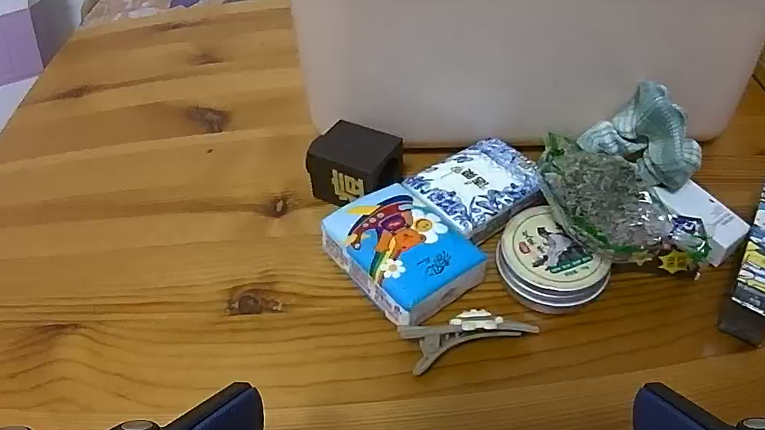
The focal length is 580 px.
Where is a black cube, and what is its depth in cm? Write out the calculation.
Position in the image: (353, 167)
Opposite edges: (309, 176), (401, 138)
Size in pixels = √((401 - 309)² + (176 - 138)²) = 100 px
Actual size ≈ 5.2 cm
Depth = focal length · actual size / size in pixels = 580 · 5.2 / 100 = 30.2 cm
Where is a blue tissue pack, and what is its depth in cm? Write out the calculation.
Position in the image: (403, 261)
Opposite edges: (361, 290), (441, 213)
Size in pixels = √((441 - 361)² + (290 - 213)²) = 111 px
Actual size ≈ 5.2 cm
Depth = focal length · actual size / size in pixels = 580 · 5.2 / 111 = 27.2 cm
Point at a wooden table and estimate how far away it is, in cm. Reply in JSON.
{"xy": [104, 209], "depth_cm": 29.3}
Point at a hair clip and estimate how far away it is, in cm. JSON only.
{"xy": [463, 330], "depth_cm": 23.9}
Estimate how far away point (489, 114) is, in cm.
30.8
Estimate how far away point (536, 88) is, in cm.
29.5
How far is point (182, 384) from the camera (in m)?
0.225
